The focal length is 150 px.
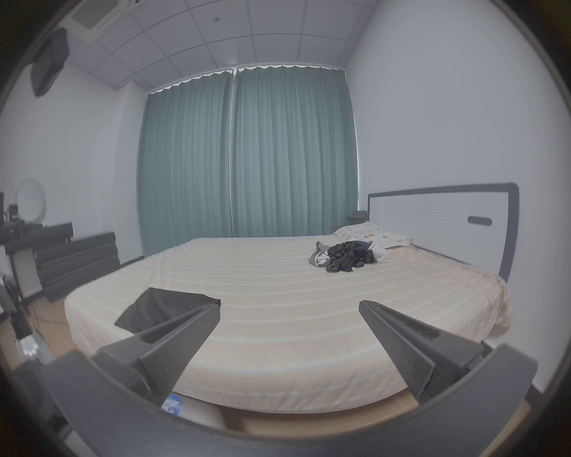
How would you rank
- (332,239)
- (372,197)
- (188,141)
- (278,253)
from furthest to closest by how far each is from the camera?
(188,141), (372,197), (332,239), (278,253)

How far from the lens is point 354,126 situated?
179.6 centimetres

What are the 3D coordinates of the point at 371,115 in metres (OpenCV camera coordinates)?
(0.980, -1.274, 1.357)

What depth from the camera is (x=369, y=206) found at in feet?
5.405

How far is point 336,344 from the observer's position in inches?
12.13

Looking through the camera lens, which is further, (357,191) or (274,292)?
(357,191)

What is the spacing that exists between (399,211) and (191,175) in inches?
96.49

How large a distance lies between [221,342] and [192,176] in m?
2.125

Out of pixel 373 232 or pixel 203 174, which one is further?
pixel 203 174

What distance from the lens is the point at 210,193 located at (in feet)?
6.198

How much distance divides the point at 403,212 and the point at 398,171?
36.3 centimetres

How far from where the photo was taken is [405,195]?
106.4 centimetres

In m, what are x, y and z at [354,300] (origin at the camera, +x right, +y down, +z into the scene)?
(0.242, 0.250, 0.483)

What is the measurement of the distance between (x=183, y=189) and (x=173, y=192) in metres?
0.183

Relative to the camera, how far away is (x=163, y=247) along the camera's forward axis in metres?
1.974

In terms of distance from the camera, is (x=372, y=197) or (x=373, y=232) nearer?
(x=373, y=232)

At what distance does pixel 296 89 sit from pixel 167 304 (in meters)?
2.620

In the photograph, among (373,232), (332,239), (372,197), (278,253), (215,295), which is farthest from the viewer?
(372,197)

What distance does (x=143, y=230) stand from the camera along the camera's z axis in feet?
6.259

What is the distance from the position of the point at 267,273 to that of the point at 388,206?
50.51 inches

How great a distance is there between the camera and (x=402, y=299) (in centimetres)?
43.8

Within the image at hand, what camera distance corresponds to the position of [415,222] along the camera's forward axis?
37.95 inches

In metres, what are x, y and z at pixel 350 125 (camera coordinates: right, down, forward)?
(0.901, -1.432, 1.796)
